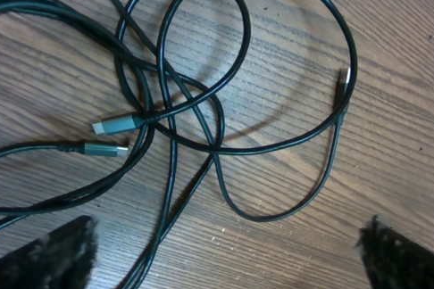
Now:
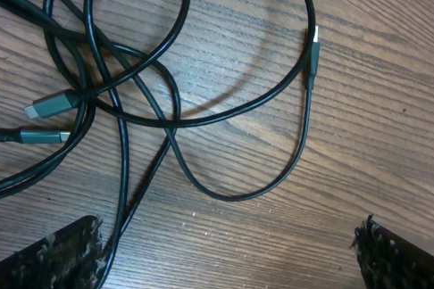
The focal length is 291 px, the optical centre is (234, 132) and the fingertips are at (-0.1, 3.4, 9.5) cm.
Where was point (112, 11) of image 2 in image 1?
[174, 41]
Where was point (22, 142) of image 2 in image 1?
[84, 153]
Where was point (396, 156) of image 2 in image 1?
[410, 191]
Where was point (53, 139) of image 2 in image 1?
[110, 153]
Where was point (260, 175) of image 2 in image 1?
[285, 198]
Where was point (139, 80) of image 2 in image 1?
[197, 109]
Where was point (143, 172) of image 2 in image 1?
[183, 188]
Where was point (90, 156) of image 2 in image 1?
[139, 170]
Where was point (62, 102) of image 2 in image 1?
[127, 122]
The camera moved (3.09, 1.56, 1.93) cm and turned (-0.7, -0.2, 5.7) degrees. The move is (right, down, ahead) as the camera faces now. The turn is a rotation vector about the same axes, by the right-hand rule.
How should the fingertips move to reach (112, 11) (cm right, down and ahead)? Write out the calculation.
Match in image 1: (174, 41)
Lens distortion: small
Corrected for the turn = (174, 41) rotated by (0.7, 0.2, -5.7) degrees = (166, 44)
Shift in x = 166 - 112 = 54 px
Pixels from centre = 166 - 234 = -68 px
Depth = (focal length × move right - pixels from centre × move ahead) / shift = (291 × 3.09 - (-68) × 1.93) / 54 = (899.19 - (-131.24)) / 54 = 1030.43 / 54 = 19.1 cm
Right of the camera = (x - centre x) × depth / focal length = (112 - 234) × 19.1 / 291 = -8.0 cm
Down from the camera = (y - centre y) × depth / focal length = (11 - 132) × 19.1 / 291 = -7.9 cm
From the fingertips = (right, down, depth) - fingertips = (-8.0, -7.9, 19.1) - (-0.1, 3.4, 9.5) = (-7.9, -11.3, 9.6) cm
Between the fingers? no
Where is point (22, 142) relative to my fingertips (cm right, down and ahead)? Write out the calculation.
Match in image 1: (84, 153)
Lens distortion: small
Corrected for the turn = (84, 153) rotated by (0.7, 0.2, -5.7) degrees = (88, 164)
Shift in x = 88 - 22 = 66 px
Pixels from centre = 88 - 234 = -146 px
Depth = (focal length × move right - pixels from centre × move ahead) / shift = (291 × 3.09 - (-146) × 1.93) / 66 = (899.19 - (-281.78)) / 66 = 1180.97 / 66 = 17.9 cm
Right of the camera ≈ -13.2 cm
Down from the camera ≈ 0.6 cm
From the fingertips = (right, down, depth) - fingertips = (-13.2, 0.6, 17.9) - (-0.1, 3.4, 9.5) = (-13.1, -2.8, 8.4) cm
Between the fingers? no
